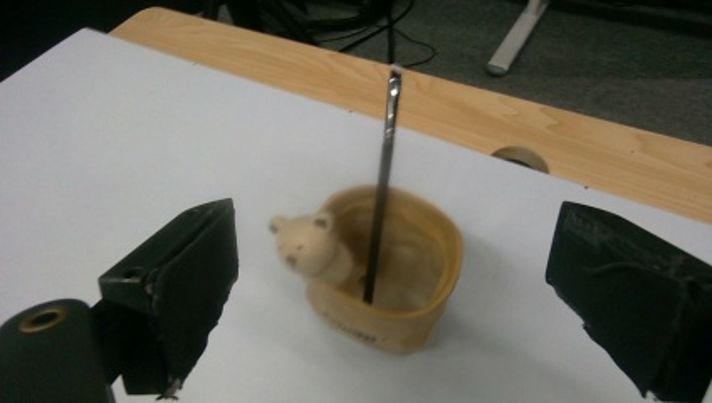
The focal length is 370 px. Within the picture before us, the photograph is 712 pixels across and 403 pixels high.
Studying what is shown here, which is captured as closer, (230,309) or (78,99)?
(230,309)

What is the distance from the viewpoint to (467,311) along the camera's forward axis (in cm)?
22.7

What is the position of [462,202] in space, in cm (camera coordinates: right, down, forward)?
(8.0, 0.0, 27.0)

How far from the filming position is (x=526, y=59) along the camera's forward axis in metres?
1.318

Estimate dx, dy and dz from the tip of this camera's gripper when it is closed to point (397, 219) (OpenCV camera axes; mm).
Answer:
(14, 1, 89)

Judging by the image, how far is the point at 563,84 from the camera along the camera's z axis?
122.8cm

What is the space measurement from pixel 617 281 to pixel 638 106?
4.609 ft

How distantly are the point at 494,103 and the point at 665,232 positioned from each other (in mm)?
174

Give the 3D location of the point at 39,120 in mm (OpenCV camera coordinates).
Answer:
(-323, -85, 371)

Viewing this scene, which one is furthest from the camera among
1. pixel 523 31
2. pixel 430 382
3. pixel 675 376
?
pixel 523 31

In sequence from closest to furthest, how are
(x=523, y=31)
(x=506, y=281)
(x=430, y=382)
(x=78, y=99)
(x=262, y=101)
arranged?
(x=430, y=382), (x=506, y=281), (x=262, y=101), (x=78, y=99), (x=523, y=31)

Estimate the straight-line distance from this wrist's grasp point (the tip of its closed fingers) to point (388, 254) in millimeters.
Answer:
110

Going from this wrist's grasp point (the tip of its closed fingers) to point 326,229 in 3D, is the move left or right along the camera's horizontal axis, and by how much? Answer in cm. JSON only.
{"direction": "left", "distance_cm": 2.1}

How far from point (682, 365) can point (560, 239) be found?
0.033m

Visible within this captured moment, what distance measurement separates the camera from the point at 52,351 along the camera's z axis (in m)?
0.051

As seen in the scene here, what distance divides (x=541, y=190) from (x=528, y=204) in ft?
0.055

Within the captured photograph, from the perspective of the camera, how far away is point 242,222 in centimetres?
28.0

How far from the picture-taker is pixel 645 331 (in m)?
0.065

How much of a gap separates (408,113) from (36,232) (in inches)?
13.22

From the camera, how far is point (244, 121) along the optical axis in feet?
1.121

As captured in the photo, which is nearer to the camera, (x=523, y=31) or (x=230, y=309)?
(x=230, y=309)

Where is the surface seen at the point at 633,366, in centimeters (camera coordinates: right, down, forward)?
(5.3, 3.1, 6.8)

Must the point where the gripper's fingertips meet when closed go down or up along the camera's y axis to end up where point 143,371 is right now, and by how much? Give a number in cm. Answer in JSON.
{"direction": "down", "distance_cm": 2.2}

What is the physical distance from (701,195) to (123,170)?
1.545 feet

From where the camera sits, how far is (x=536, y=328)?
217 mm

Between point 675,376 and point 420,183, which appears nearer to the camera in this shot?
point 675,376

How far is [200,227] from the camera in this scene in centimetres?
7.6
